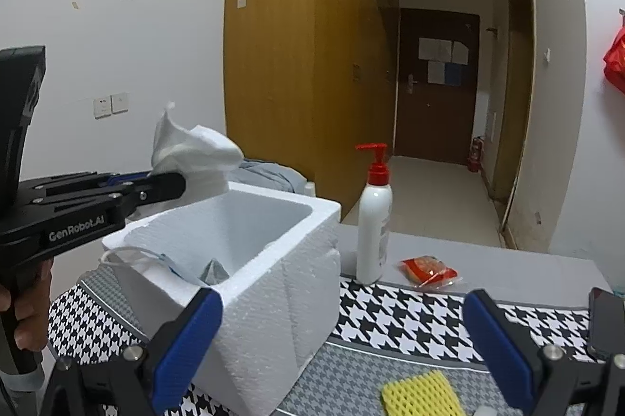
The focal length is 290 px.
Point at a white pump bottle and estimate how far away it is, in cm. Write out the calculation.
Location: (375, 216)
Edge pixels: (358, 214), (390, 214)
Apparent span = 390 - 358 = 32 px
Real span ~ 4.3 cm
Distance = focal length * real span / apparent span = 290 * 4.3 / 32 = 39.0 cm
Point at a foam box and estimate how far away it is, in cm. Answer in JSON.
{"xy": [266, 287], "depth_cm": 18.4}
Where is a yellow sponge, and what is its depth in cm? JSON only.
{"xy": [424, 410], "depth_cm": 21.7}
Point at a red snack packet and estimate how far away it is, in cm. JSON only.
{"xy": [429, 268], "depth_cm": 40.7}
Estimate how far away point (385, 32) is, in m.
2.57
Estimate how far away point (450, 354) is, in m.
0.29
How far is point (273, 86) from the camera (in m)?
1.41
